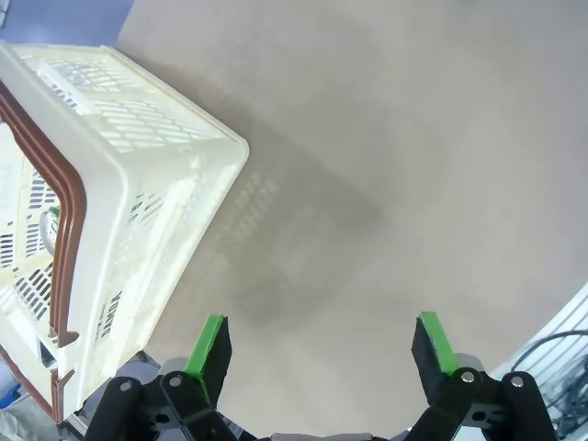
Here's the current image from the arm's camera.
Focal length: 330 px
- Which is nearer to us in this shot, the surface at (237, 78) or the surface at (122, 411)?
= surface at (122, 411)
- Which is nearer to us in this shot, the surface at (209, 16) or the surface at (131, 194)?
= surface at (131, 194)
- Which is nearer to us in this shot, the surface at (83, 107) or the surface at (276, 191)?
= surface at (83, 107)
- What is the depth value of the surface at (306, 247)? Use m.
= 0.334
